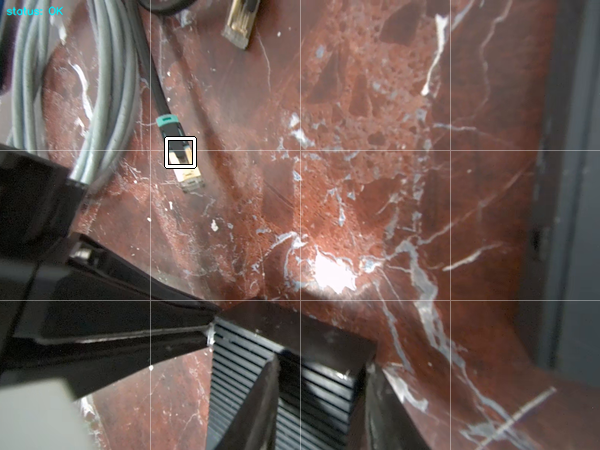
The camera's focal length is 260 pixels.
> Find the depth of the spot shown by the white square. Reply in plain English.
13.3 cm, roughly.
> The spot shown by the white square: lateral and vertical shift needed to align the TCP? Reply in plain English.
Go 7.0 cm to the left and 6.0 cm up.
